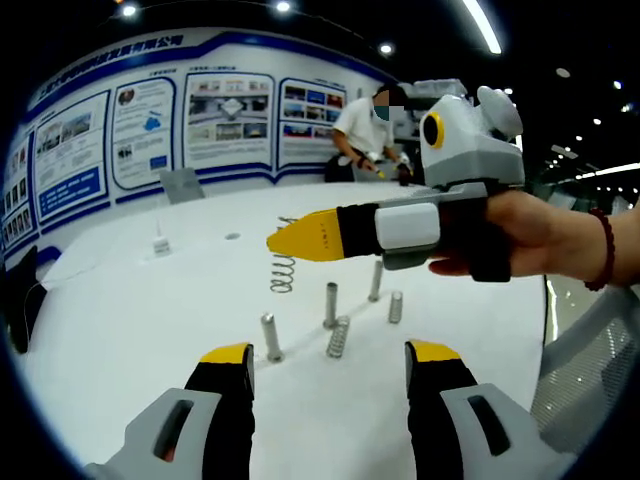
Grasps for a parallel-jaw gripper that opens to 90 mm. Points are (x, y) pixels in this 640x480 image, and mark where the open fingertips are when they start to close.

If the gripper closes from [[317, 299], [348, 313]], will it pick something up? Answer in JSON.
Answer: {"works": true}

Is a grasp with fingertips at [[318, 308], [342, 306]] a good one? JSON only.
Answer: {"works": true}

